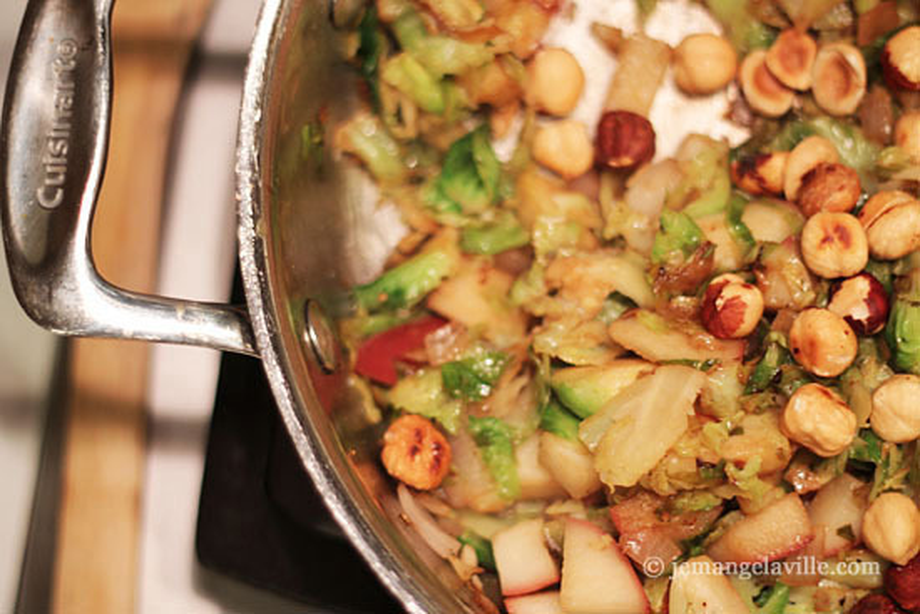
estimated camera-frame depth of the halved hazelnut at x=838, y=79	13.5 inches
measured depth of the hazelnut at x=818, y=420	11.9 inches
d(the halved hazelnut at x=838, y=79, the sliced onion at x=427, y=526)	5.5 inches
